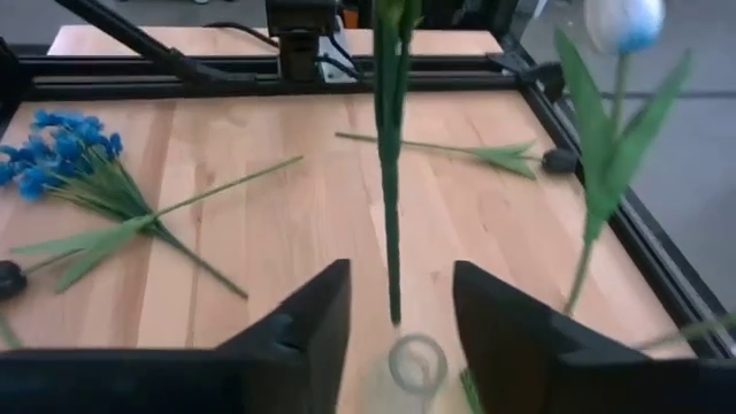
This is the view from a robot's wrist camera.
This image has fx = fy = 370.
1. What's the depth to the spot at <98, 68>?
[A] 50 cm [B] 30 cm
[A]
2. The spot at <719, 307> — depth?
[A] 420 cm [B] 244 cm [C] 721 cm [D] 142 cm
[D]
3. How far away from the viewer does the spot at <250, 232> sit?
[A] 22 cm [B] 40 cm
[B]
4. Which of the spot at <204, 16> and the spot at <67, 129> is at the greater distance from the camera?
[A] the spot at <67, 129> [B] the spot at <204, 16>
[B]
5. How far into the scene is the spot at <615, 263>, counting from the camera?
[A] 20 cm [B] 43 cm
[B]
6. From where this photo was taken, how far away is the spot at <355, 227>?
[A] 42 cm [B] 24 cm [C] 73 cm [D] 127 cm
[A]
